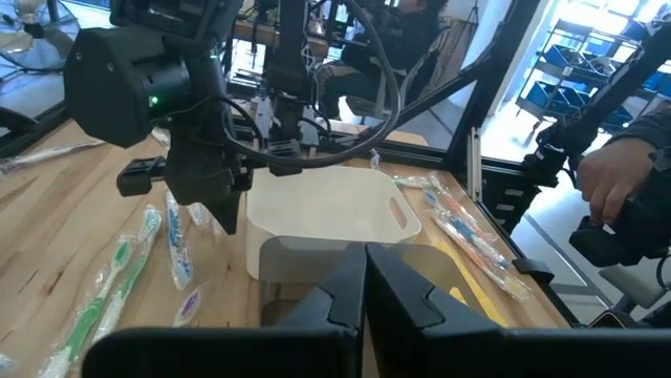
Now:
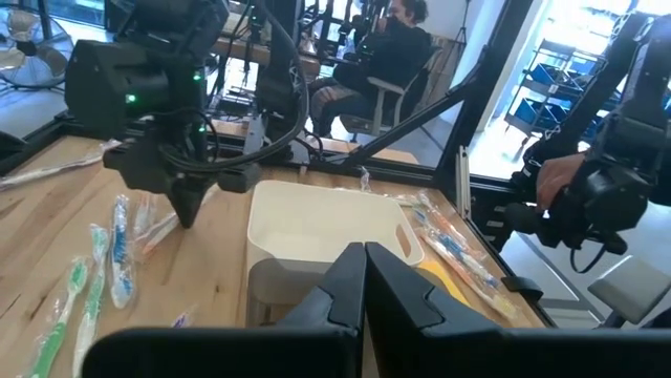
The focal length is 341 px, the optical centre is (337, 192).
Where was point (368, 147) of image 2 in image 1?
[377, 129]
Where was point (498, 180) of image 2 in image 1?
[510, 162]
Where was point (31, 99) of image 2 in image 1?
[41, 82]
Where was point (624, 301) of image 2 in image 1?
[635, 285]
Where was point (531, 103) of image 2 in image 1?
[543, 86]
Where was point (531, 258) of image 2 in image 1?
[539, 242]
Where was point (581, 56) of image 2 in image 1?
[598, 36]
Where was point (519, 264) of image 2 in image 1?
[529, 247]
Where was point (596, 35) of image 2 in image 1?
[614, 14]
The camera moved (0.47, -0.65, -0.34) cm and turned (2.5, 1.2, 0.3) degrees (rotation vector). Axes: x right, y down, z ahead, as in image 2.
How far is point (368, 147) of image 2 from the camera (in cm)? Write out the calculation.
In image 1: (377, 129)
Lens distortion: small
Without the rotation = (377, 129) rotated by (-2.5, -1.2, -0.3) degrees = (369, 144)
Shift in y = 144 - 147 = -3 px, too small to triangulate
Estimated depth ≈ 69.9 cm
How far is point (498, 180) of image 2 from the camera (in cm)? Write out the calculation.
In image 1: (510, 162)
Lens distortion: small
Without the rotation = (510, 162) rotated by (-2.5, -1.2, -0.3) degrees = (501, 176)
Shift in y = 176 - 180 = -4 px, too small to triangulate
Estimated depth ≈ 85.3 cm
